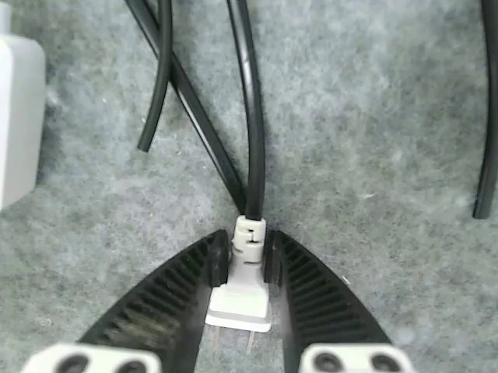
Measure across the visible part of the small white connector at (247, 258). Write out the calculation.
True size ≈ 4.0 cm
Edges: (237, 328), (253, 220)
Size in the image = sqrt((253 - 237)^2 + (328 - 220)^2) = 109 px
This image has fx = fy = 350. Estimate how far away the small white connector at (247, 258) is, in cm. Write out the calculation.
Depth = focal length * true size / size in the image = 350 * 4.0 / 109 = 12.8 cm
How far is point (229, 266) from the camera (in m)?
0.123
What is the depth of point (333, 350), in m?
0.075
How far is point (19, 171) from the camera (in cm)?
11.5
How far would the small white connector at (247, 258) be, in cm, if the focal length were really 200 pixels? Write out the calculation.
Depth = focal length * true size / size in the image = 200 * 4.0 / 109 = 7.3 cm
